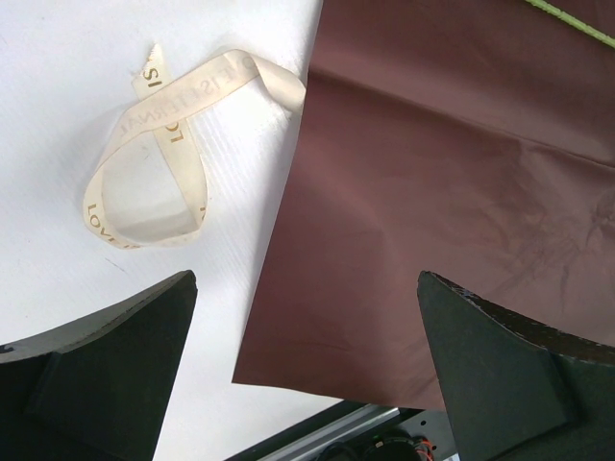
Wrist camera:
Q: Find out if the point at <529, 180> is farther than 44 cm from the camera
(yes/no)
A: No.
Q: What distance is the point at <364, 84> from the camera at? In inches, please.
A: 10.9
